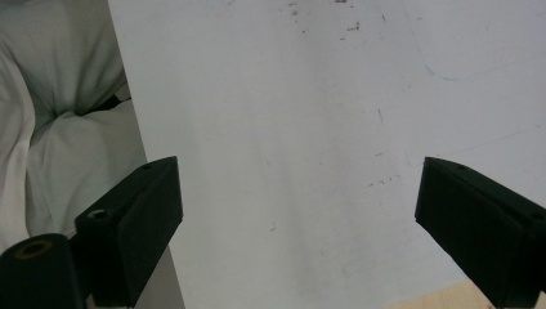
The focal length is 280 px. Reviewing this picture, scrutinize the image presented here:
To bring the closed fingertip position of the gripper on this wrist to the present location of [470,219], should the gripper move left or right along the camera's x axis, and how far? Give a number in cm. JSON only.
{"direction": "right", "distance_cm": 4.3}

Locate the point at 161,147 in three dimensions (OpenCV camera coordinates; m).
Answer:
(-0.109, -0.007, 0.275)

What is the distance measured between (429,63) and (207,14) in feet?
0.780

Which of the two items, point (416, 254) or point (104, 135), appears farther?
point (104, 135)

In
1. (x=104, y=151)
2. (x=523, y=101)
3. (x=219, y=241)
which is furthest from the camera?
(x=104, y=151)

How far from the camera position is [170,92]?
281 mm

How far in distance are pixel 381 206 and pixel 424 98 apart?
12.1 cm

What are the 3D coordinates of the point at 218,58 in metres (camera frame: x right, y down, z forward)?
(-0.055, -0.098, 0.286)

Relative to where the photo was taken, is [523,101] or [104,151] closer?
[523,101]

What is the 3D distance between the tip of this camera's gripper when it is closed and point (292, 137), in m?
0.170

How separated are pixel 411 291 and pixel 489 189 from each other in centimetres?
24.5

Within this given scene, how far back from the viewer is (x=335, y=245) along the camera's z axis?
0.270m

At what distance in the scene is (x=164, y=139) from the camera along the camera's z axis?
276mm

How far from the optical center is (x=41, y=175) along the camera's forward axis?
0.362 metres

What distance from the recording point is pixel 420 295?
0.268 meters

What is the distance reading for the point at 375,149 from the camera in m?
0.281

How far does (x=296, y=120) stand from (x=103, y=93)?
0.384m

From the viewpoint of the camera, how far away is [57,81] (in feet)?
1.393

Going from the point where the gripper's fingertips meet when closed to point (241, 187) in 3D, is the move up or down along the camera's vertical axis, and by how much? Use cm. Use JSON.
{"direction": "down", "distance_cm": 2.6}

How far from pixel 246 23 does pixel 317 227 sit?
219 millimetres

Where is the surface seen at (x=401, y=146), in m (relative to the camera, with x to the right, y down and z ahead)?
(0.130, -0.008, 0.283)

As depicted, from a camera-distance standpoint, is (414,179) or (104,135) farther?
(104,135)

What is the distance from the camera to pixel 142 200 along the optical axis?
7.1cm

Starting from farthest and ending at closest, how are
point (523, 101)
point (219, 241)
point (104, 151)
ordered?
1. point (104, 151)
2. point (523, 101)
3. point (219, 241)

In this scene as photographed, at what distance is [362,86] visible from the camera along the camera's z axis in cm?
28.8

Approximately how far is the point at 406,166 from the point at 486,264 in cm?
22.7

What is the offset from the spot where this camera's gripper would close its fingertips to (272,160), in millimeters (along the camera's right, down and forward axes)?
(-9, 0, 165)
